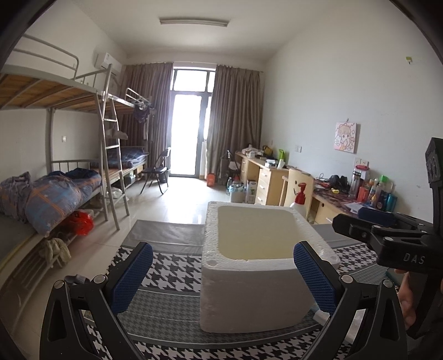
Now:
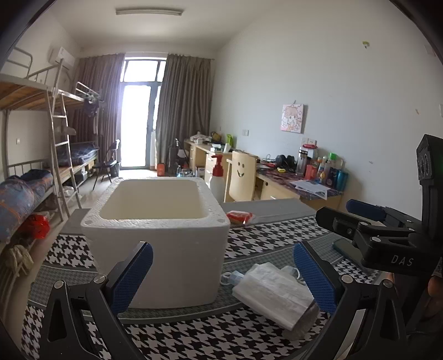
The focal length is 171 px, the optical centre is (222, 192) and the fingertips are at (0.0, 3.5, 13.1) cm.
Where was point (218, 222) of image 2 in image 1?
[332, 259]
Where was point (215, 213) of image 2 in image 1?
[326, 250]
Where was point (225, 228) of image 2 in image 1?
[335, 264]
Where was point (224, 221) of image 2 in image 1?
[336, 258]
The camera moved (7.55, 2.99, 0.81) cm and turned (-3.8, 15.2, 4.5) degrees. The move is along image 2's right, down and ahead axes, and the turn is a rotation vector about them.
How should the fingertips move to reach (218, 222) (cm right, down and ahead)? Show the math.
Same point in image 1: (332, 259)
Lens distortion: too large to triangulate
Depth ≈ 18.5 cm
Right of the camera = (x - centre x) × depth / focal length = (218 - 222) × 18.5 / 171 = -0.4 cm
Down from the camera = (y - centre y) × depth / focal length = (222 - 192) × 18.5 / 171 = 3.2 cm
Offset = (right, down, depth) - fingertips = (-0.4, 3.2, 18.5) - (0.0, 3.5, 13.1) = (-0.4, -0.3, 5.4) cm
Between the fingers? no
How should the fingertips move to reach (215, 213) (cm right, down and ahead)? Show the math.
Same point in image 1: (326, 250)
Lens distortion: too large to triangulate
Depth ≈ 20.3 cm
Right of the camera = (x - centre x) × depth / focal length = (215 - 222) × 20.3 / 171 = -0.8 cm
Down from the camera = (y - centre y) × depth / focal length = (213 - 192) × 20.3 / 171 = 2.5 cm
Offset = (right, down, depth) - fingertips = (-0.8, 2.5, 20.3) - (0.0, 3.5, 13.1) = (-0.8, -1.0, 7.2) cm
Between the fingers? no
